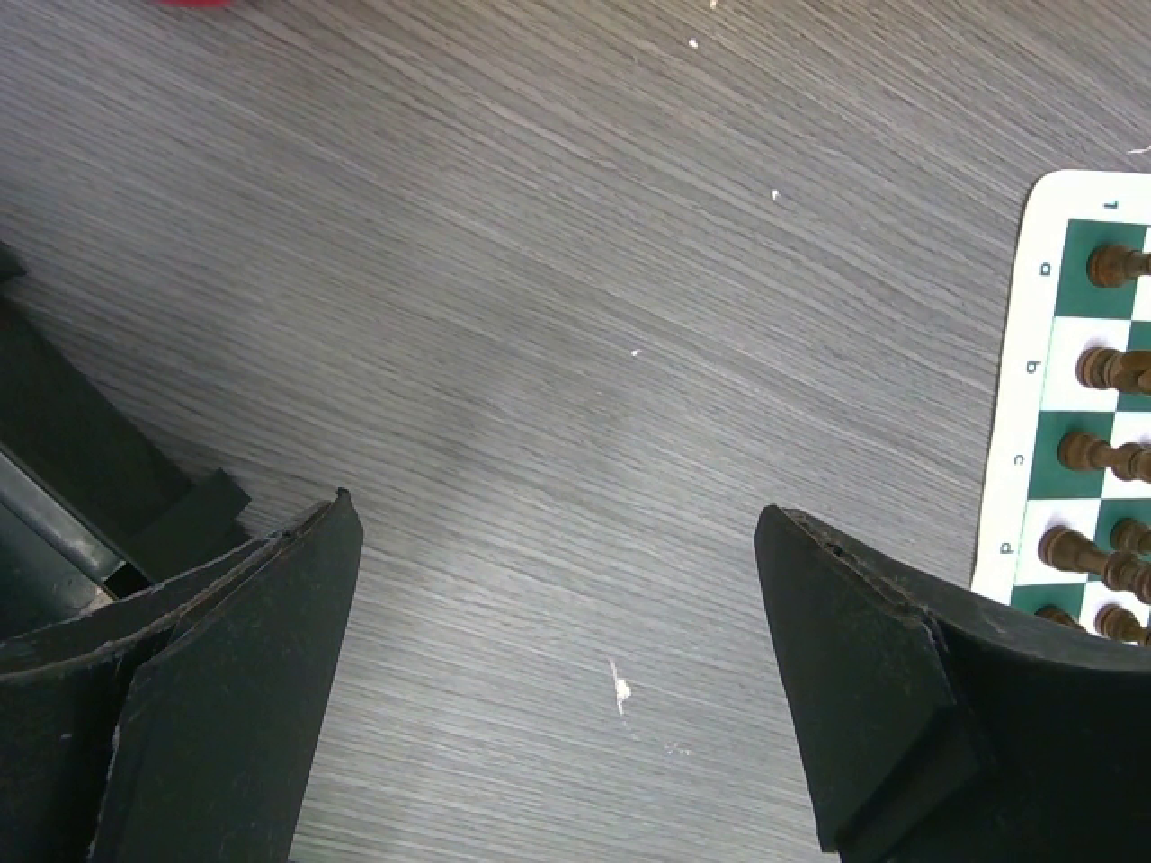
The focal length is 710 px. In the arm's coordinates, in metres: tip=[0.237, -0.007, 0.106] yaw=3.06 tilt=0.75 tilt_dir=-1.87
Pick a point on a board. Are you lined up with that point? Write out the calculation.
Board: pixel (1029, 236)
Where the gripper would land if lowered straight down: (509, 450)
Error right in the picture ≈ 0.196 m
Error up in the picture ≈ 0.076 m
Picture right, in the arm's axes = (cos(yaw), sin(yaw)) = (cos(3.06), sin(3.06)) = (-0.997, 0.082)
Picture up, in the arm's axes = (-sin(yaw), cos(yaw)) = (-0.082, -0.997)
Move = error right · picture right + error up · picture up = 0.196 · (-0.997, 0.082) + 0.076 · (-0.082, -0.997) = (-0.202, -0.060) m
Goal = tip + move = (0.237, -0.007) + (-0.202, -0.060) = (0.035, -0.067) m
Distance to move = √((-0.202)² + (-0.060)²) = 0.211 m
Lined up (within 0.02 m)? 0.211 ≥ 0.02, so no
